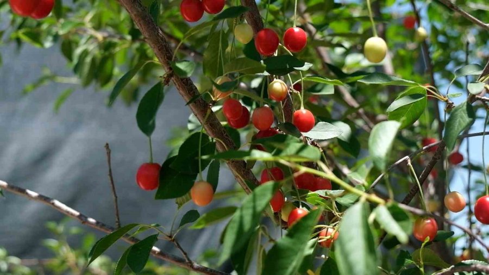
Operator: Hey, which is nearer the camera, the green leaf seen at (246, 219) or pixel (158, 172)?
Robot: the green leaf seen at (246, 219)
Operator: Tell me how far into the scene pixel (268, 47) sits, measured from the camera.
Robot: about 70.0 centimeters
Operator: Looking at this photo, what's the depth of pixel (413, 112)?
Robot: about 74.3 centimeters
Operator: How far is pixel (158, 172) located from the green leaf seen at (246, 219)?
Robot: about 17.3 centimeters
Operator: how far away is pixel (181, 168) from the camera in this shot
Robot: about 69.0 centimeters
Operator: I'm wondering how far pixel (181, 168) is from pixel (268, 47).
Robot: about 12.5 centimeters
